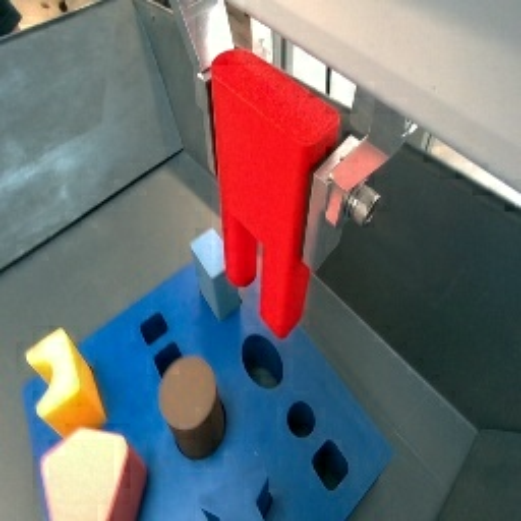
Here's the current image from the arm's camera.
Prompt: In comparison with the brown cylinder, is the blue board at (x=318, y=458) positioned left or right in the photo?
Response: right

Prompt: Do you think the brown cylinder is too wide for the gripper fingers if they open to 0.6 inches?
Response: yes

